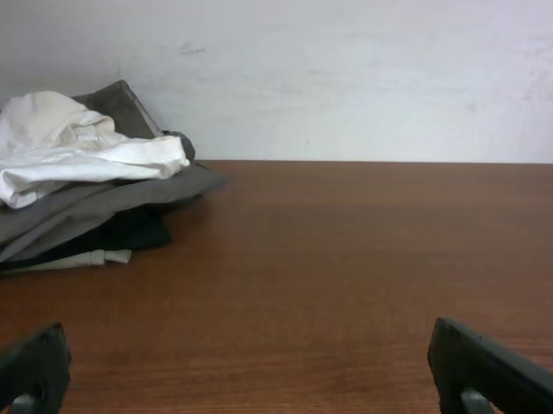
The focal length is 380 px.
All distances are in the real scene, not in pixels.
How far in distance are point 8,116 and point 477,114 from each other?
693 millimetres

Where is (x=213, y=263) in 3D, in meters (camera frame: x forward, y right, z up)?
(0.389, -0.066, -0.060)

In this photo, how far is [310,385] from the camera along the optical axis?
276mm

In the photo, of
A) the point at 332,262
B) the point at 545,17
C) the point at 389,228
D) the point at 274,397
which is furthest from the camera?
the point at 545,17

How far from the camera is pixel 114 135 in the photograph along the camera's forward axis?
0.443 meters

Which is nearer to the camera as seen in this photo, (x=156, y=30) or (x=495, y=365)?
(x=495, y=365)

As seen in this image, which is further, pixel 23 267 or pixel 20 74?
pixel 20 74

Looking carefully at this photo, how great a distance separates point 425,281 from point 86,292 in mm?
332

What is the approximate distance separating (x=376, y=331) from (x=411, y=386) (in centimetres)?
5.3

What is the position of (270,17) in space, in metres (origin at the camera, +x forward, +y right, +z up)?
(0.525, -0.010, 0.267)

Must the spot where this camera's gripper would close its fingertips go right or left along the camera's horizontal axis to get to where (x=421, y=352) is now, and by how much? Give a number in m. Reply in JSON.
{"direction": "right", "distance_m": 0.124}

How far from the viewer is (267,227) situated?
456 mm

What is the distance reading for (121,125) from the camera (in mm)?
488

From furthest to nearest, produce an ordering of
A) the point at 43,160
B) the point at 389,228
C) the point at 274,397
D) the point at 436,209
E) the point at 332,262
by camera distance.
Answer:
the point at 436,209, the point at 389,228, the point at 332,262, the point at 43,160, the point at 274,397

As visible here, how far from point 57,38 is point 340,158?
1.526 feet

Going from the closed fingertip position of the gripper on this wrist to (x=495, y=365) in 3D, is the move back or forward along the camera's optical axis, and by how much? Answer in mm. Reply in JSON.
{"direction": "back", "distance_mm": 22}

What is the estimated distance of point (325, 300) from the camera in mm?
354

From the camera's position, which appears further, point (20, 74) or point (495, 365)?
point (20, 74)

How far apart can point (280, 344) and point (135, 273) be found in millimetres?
163

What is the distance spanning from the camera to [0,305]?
12.36 inches

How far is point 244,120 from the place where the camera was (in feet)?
1.944

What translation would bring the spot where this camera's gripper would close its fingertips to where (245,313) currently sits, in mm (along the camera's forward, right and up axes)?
(238, -20, -61)

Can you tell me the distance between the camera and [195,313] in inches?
12.84

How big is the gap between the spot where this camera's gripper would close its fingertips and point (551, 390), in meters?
0.061

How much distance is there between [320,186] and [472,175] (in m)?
0.268

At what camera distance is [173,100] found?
56.3 centimetres

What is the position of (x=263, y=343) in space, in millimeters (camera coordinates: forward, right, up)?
(305, -11, -112)
